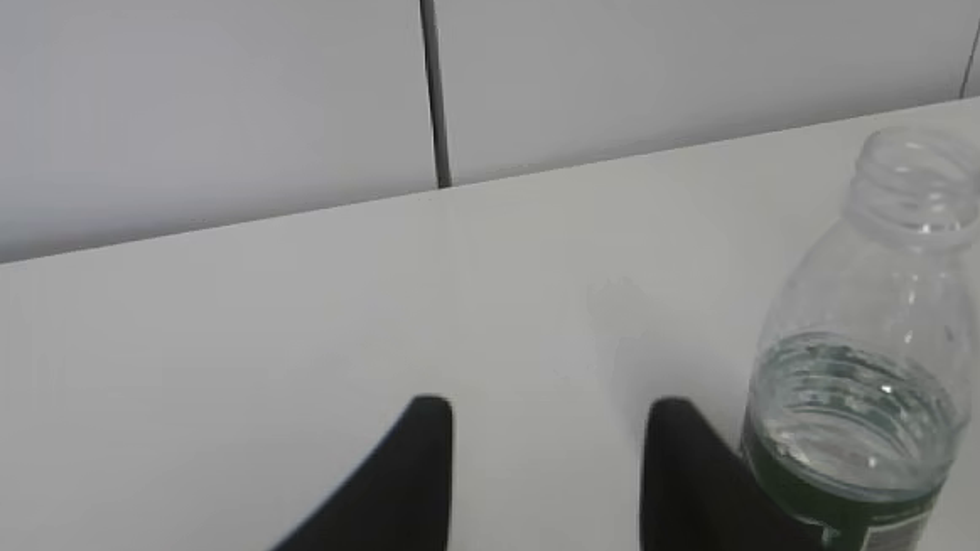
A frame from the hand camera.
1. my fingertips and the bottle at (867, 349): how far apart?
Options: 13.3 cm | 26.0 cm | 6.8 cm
13.3 cm
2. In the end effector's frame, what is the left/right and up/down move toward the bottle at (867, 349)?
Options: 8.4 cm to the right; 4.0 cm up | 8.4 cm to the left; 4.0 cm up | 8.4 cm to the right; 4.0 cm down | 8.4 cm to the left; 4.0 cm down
8.4 cm to the right; 4.0 cm down
